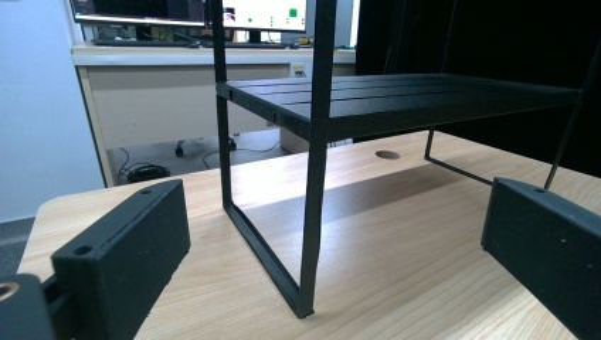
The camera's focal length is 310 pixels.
**need distance the surface at x=238, y=34 to the surface at x=475, y=193**
146.6 cm.

**How far off is the surface at x=475, y=193 from whoever took this picture?**
41.7 cm.

**How much distance separates the camera from the surface at x=132, y=254?**
6.9 cm.

**Tell me how far into the scene the surface at x=528, y=316 sits, measured from the camera.**
22.2 cm.

**i need the depth for the surface at x=584, y=30**
75.9 cm.

**What is the depth separation between the surface at x=292, y=282 and the surface at x=238, y=34, the farther of the two?**
133.0 cm.

**How far do you reckon the surface at x=528, y=316 is from the surface at x=132, y=254?**
27.0 cm.

